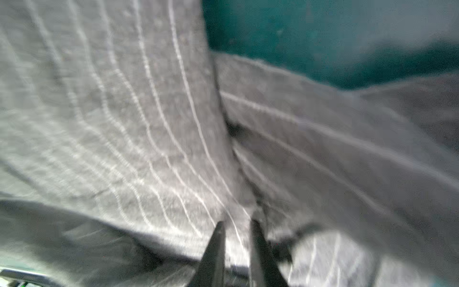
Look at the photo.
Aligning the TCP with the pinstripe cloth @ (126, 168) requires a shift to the left.
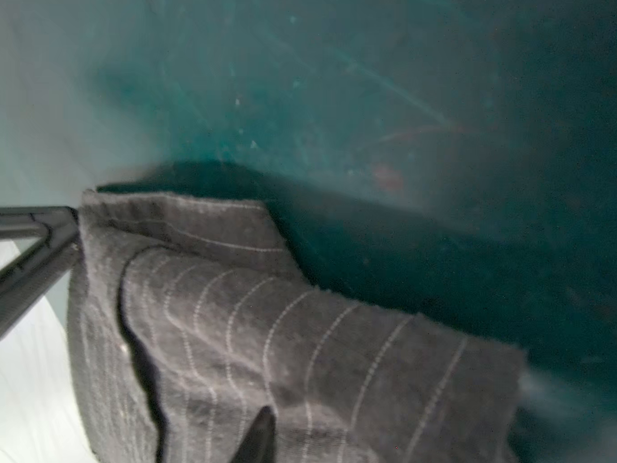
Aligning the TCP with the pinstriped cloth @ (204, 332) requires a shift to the left.
